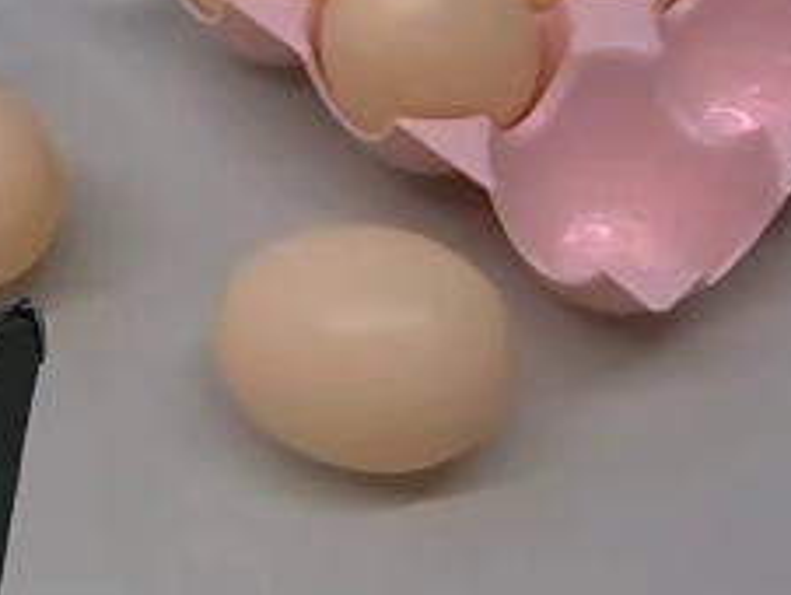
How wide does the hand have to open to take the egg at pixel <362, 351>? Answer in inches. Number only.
1.7
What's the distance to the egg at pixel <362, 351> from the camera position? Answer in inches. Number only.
7.7
